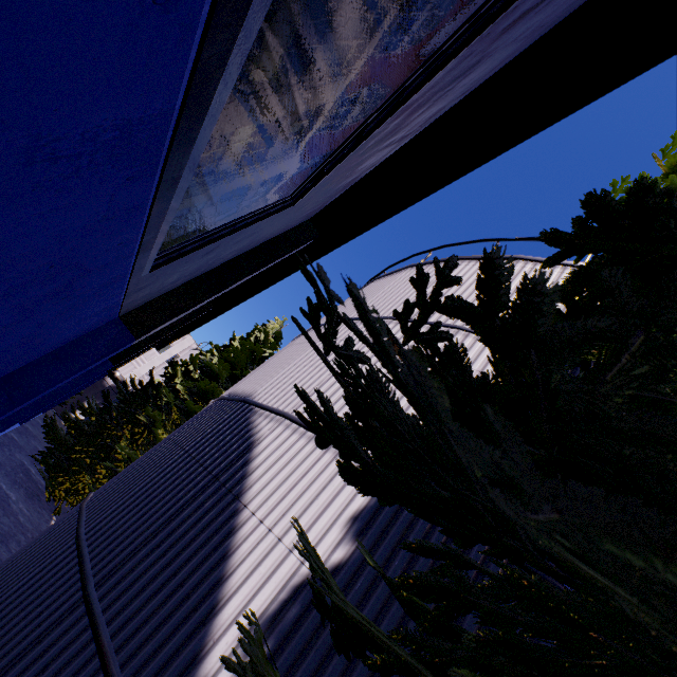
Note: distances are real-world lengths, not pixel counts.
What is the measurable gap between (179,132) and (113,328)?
17.9 feet

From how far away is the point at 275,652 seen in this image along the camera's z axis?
302cm

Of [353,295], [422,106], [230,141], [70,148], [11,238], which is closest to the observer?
[353,295]

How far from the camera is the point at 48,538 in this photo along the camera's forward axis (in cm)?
561

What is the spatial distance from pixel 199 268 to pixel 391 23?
4.91 m

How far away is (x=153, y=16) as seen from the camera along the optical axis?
1.02 m

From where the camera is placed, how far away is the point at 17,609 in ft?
13.7

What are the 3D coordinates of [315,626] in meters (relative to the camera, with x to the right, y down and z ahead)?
(-0.21, 2.65, 3.11)

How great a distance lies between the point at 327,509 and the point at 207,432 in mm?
3181

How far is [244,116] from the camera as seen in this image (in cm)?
219

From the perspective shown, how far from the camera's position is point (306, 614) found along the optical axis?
3195mm

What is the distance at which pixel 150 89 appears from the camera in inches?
51.1

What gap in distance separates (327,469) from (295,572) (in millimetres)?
1190

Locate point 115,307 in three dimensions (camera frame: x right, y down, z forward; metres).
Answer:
(-3.34, -0.47, 5.07)

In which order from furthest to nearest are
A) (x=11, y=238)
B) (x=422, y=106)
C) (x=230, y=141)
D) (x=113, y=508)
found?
(x=113, y=508) → (x=422, y=106) → (x=230, y=141) → (x=11, y=238)

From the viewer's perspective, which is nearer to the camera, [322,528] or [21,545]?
[322,528]

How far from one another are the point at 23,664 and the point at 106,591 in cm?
82

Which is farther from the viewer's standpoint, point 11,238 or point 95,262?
point 95,262

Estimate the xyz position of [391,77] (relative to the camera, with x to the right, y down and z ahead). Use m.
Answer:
(0.48, -2.33, 3.02)

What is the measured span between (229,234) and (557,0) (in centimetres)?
433

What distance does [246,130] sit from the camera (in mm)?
2389

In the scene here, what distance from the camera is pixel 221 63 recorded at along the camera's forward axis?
1386 millimetres
